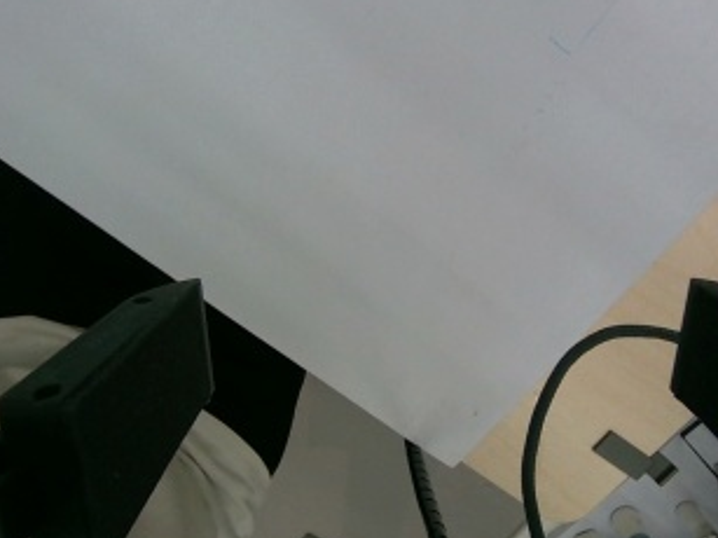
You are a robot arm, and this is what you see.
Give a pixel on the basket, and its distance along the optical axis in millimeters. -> not in view
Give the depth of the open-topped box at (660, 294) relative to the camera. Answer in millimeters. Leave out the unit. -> no open-topped box visible
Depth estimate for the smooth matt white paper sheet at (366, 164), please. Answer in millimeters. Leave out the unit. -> 319
